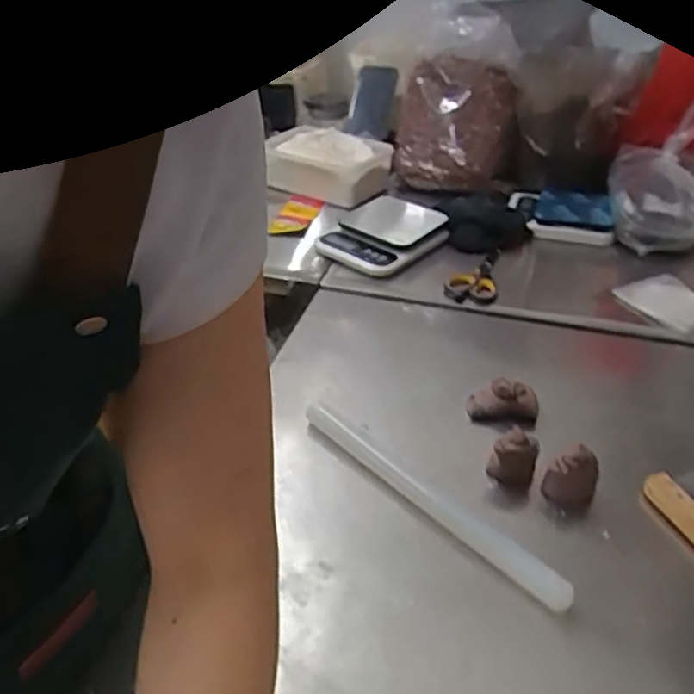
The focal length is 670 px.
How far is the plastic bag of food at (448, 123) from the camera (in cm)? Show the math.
Edge pixels: (453, 54), (453, 192)
Actual size: about 24.7 cm
Size in pixels = 192 - 54 = 138 px
Depth = focal length * actual size / size in pixels = 670 * 24.7 / 138 = 119.9 cm
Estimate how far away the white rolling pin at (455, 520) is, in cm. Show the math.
Edge pixels: (311, 404), (572, 604)
Actual size: about 32.2 cm
Size in pixels = sqrt((572 - 311)^2 + (604 - 404)^2) = 329 px
Depth = focal length * actual size / size in pixels = 670 * 32.2 / 329 = 65.6 cm
